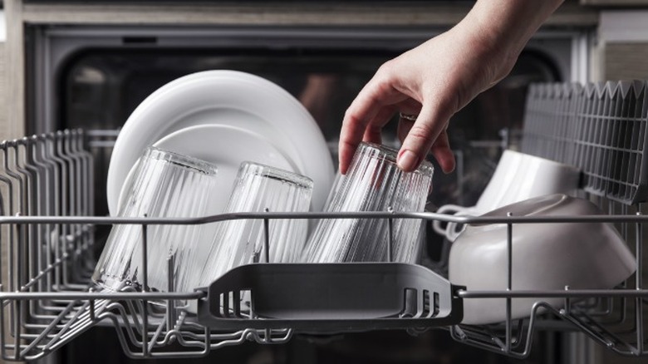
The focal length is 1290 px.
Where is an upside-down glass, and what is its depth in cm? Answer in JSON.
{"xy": [164, 242], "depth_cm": 100.6}
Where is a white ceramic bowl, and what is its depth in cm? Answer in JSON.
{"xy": [537, 256], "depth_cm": 100.3}
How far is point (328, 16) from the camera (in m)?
1.462
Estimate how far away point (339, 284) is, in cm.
91.9
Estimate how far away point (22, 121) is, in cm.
144.6
